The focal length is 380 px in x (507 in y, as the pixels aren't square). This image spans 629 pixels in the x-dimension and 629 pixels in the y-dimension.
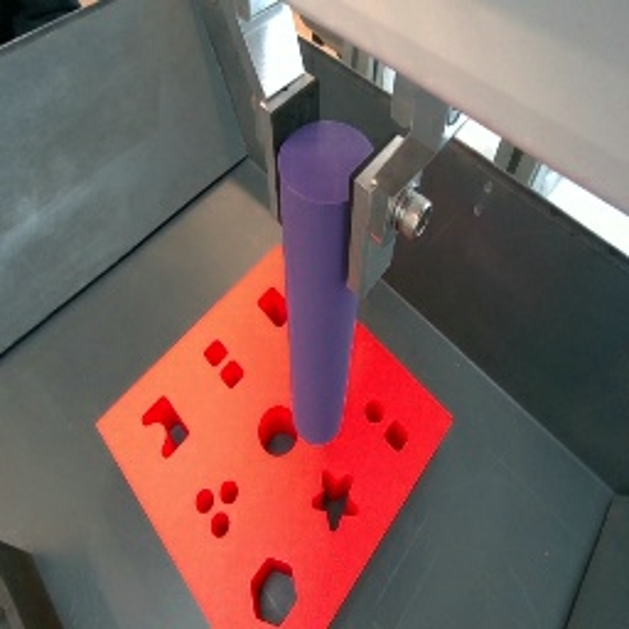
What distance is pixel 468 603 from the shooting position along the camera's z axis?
0.33 m

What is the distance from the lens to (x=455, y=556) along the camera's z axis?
1.116ft

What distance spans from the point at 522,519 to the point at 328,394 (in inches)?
10.73

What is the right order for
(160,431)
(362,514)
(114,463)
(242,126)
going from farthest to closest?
(242,126) > (114,463) > (160,431) > (362,514)

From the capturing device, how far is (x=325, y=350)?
0.556ft

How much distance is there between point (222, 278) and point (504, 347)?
0.32 meters

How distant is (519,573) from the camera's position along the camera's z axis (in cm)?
33.4

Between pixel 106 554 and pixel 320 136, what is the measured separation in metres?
0.34

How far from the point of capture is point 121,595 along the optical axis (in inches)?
12.77

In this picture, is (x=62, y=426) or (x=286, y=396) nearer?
(x=286, y=396)

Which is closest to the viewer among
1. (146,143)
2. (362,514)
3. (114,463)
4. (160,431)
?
(362,514)

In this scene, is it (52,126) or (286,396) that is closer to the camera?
(286,396)

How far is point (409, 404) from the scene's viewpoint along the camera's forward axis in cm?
34.7

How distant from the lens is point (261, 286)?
40.3cm

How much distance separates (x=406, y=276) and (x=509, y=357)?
4.93 inches

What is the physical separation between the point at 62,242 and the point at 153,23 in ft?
0.77

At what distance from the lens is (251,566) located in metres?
0.29

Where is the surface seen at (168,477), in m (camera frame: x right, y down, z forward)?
(-0.116, 0.102, 0.317)

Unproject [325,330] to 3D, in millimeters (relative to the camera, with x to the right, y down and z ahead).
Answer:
(8, 5, 160)

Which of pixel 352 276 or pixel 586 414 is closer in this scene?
pixel 352 276

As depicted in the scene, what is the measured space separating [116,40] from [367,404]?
17.25 inches

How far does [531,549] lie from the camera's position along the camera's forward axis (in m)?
0.34

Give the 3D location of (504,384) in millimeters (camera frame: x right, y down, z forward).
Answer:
(209, 56, 404)
